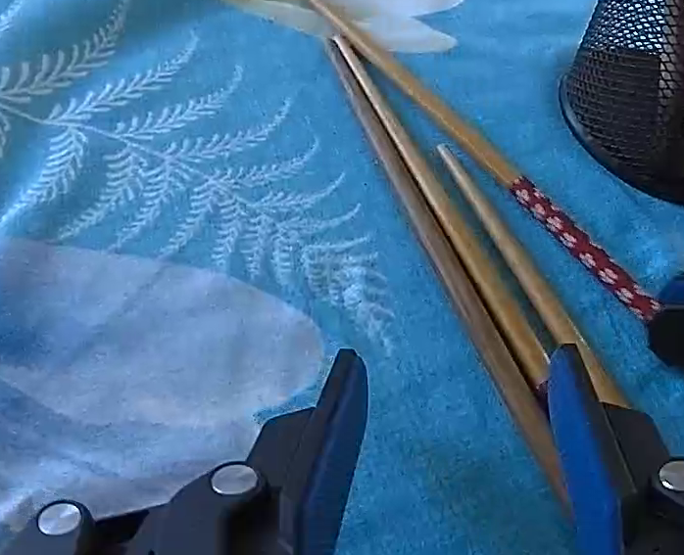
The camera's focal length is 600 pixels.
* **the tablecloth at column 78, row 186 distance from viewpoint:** 16.2cm
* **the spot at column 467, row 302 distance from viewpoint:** 15.0cm
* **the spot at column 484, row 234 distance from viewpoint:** 16.3cm
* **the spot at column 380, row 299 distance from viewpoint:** 15.0cm
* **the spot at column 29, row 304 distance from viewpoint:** 14.1cm
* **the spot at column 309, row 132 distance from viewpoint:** 18.0cm
